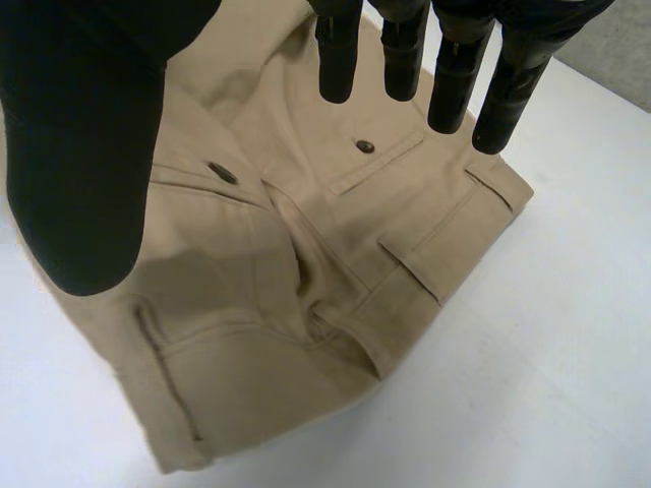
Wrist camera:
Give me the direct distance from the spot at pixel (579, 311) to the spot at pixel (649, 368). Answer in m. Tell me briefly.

Roughly 0.055 metres.

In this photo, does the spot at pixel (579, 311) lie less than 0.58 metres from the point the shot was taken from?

Yes.

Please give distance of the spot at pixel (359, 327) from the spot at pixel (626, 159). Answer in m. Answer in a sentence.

They're about 0.431 metres apart.

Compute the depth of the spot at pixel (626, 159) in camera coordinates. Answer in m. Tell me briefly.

About 0.467 metres from the camera.

